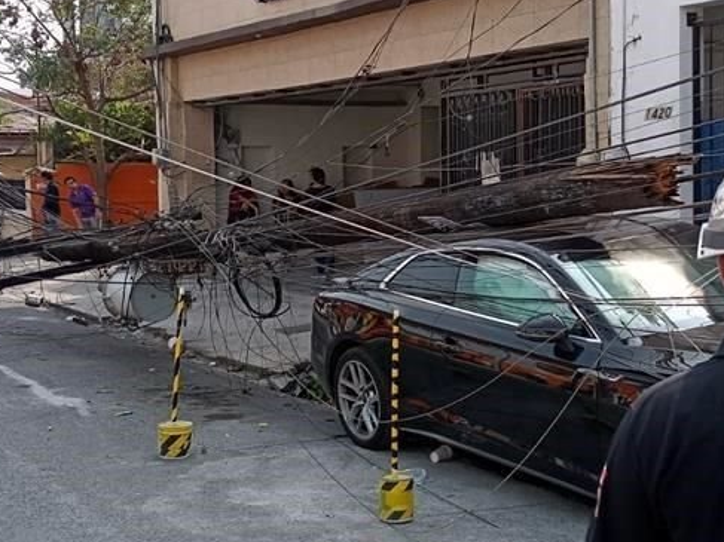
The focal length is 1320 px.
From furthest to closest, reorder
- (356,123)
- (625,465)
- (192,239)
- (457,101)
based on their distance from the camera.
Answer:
1. (356,123)
2. (457,101)
3. (192,239)
4. (625,465)

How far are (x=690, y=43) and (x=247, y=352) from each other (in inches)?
214

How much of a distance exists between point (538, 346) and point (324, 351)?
239cm

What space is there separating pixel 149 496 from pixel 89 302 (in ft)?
39.4

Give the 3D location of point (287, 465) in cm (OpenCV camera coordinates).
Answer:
(-48, 126, 858)

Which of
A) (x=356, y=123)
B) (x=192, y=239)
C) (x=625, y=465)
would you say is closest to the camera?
(x=625, y=465)

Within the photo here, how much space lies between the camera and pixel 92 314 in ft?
59.3

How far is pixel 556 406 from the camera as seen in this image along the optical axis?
7.10 metres

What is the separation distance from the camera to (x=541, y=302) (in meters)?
7.45

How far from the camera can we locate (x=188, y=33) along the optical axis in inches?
827

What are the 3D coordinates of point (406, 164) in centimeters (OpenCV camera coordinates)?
(74, -178, 2205)

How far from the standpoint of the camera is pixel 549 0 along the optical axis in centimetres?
1274

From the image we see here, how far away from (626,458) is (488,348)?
5396mm

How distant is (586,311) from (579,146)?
248 inches

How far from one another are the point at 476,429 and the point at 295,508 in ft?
3.91

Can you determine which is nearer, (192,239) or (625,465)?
(625,465)

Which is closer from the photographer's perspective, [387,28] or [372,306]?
[372,306]

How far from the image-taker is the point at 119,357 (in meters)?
14.0

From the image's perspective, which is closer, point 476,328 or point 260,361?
point 476,328

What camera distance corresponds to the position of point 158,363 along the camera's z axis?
13.6 m

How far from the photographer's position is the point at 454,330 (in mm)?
8070

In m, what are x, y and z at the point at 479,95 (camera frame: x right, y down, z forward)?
(1.42, -2.12, 15.98)

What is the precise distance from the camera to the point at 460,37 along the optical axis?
14.0 m
